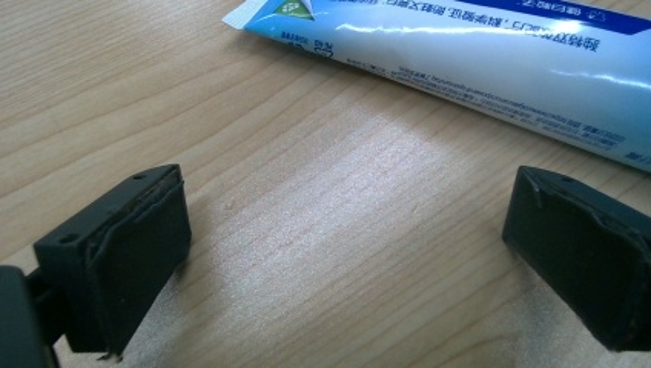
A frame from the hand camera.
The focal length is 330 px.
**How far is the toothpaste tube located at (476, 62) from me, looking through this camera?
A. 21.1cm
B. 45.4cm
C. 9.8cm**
C

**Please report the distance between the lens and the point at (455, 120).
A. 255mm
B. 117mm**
B

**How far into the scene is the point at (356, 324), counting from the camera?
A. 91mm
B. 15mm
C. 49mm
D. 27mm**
A

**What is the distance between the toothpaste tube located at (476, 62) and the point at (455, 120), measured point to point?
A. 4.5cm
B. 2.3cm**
B

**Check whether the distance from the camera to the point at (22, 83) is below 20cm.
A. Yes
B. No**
A

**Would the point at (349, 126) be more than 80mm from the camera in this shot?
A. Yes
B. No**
A

